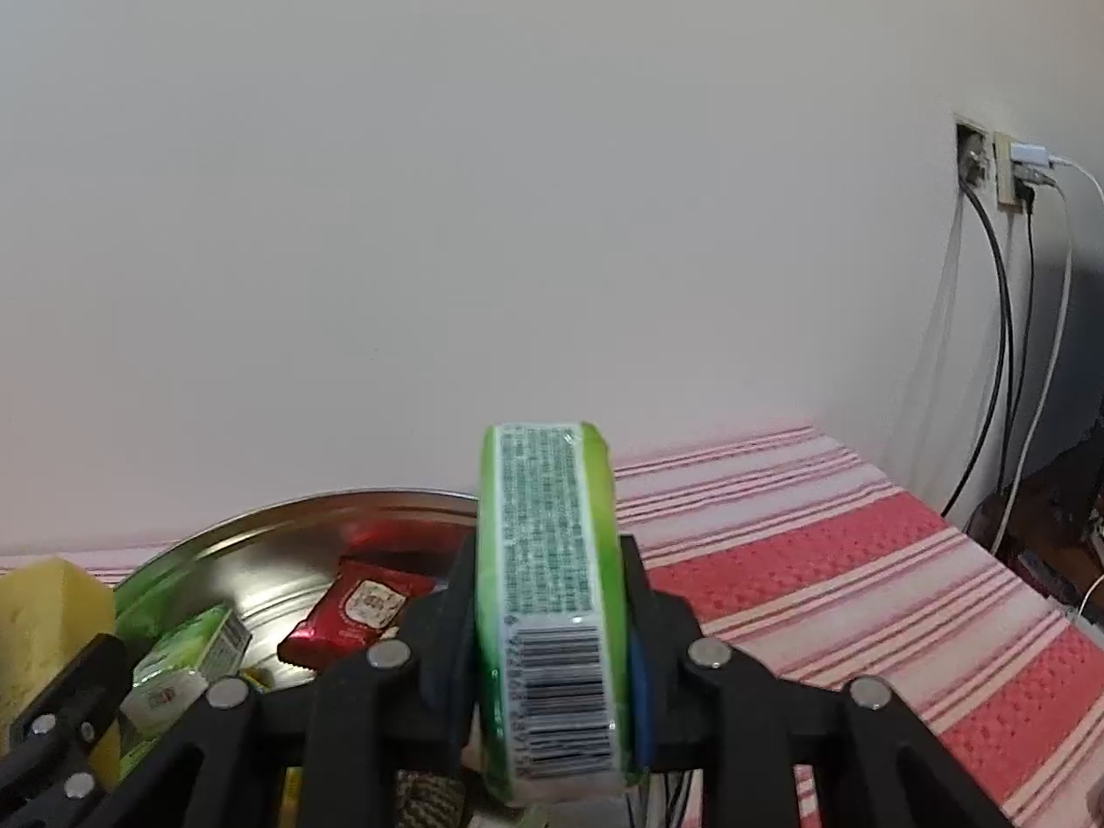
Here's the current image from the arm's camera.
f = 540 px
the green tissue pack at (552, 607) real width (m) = 0.03
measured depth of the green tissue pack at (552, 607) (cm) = 9
